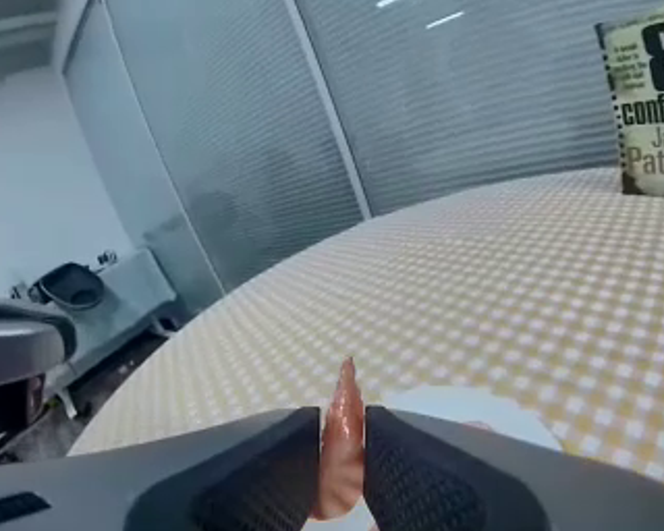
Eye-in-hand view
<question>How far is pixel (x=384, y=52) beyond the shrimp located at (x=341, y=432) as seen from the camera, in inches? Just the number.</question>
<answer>23.5</answer>
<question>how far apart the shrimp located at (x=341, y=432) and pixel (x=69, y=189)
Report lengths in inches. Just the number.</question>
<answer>107.2</answer>
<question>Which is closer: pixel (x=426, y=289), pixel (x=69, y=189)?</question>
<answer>pixel (x=426, y=289)</answer>
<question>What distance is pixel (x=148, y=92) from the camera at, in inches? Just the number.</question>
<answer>49.7</answer>
